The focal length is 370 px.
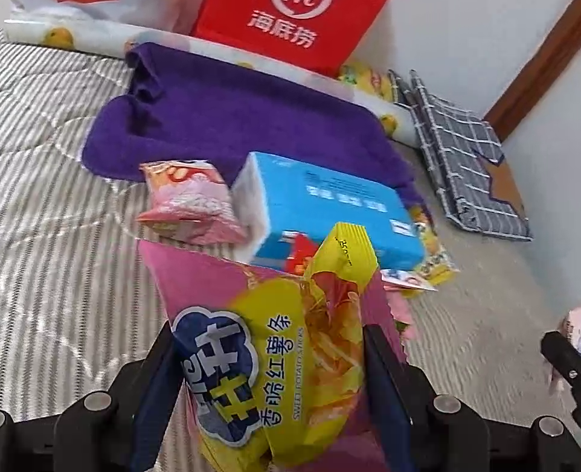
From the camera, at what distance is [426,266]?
0.344 m

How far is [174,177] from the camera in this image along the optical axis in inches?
9.82

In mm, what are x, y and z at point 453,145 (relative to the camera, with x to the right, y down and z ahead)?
(291, -159, 602)

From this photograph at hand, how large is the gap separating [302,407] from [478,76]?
83.4cm

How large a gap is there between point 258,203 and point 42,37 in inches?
14.27

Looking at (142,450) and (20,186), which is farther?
(20,186)

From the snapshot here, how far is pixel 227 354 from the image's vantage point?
0.091 m

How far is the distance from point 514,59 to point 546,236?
39.7 cm

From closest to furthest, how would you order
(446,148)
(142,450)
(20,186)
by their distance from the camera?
(142,450) < (20,186) < (446,148)

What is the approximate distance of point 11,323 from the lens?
0.172 meters

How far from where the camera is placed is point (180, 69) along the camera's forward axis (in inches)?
16.26

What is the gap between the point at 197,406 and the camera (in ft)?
0.307

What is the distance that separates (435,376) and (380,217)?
15.3cm

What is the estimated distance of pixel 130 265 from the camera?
24.0cm

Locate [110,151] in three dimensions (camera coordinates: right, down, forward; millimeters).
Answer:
(-143, -68, 267)

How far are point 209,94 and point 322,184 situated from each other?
219 mm

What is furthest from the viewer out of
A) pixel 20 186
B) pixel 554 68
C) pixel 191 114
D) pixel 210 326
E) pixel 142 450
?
pixel 554 68

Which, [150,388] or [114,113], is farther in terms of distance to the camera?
[114,113]

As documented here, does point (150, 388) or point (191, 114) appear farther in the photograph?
point (191, 114)

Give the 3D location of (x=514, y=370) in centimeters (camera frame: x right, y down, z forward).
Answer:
(26.7, 15.8, 36.2)

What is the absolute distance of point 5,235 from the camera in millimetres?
202

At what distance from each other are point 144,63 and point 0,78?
17.2 cm

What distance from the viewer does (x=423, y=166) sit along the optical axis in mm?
595
